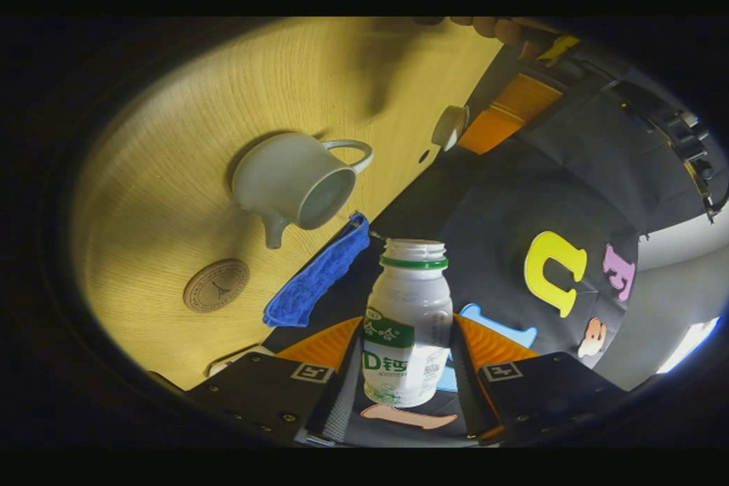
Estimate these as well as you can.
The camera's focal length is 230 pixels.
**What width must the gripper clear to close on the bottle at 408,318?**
Around 4.9 centimetres across.

